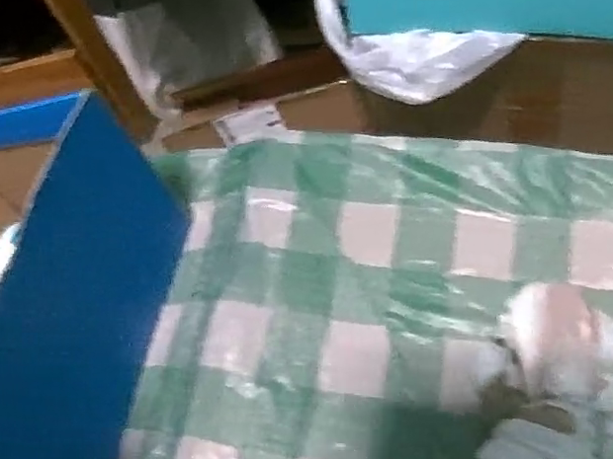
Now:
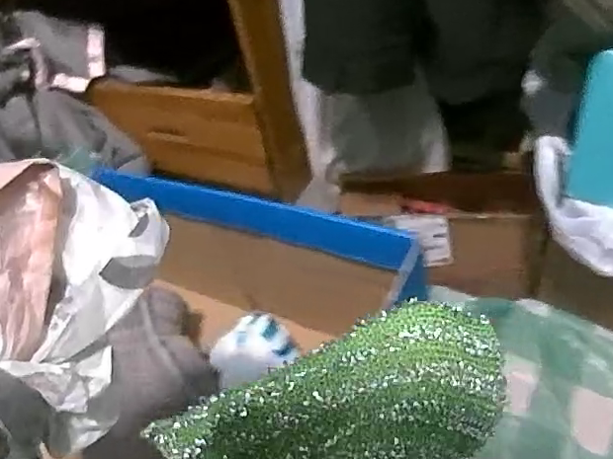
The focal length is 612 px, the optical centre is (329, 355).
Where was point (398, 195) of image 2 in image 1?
[236, 99]
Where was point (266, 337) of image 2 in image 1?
[13, 242]
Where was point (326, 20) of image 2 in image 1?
out of view
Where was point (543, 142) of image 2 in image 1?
out of view
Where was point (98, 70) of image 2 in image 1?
out of view
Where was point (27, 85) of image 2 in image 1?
out of view
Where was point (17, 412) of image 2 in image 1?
moved
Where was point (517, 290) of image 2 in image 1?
hidden
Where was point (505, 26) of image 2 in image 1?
out of view
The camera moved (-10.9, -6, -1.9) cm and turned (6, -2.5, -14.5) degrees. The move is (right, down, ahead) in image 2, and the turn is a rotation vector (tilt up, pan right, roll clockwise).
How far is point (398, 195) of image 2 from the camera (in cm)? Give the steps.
Match in image 1: (236, 99)
Lens distortion: too large to triangulate
Depth by eye ≈ 82.5 cm
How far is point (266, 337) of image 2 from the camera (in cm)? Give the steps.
Match in image 1: (13, 242)
Lens distortion: too large to triangulate
Depth by eye ≈ 33.7 cm
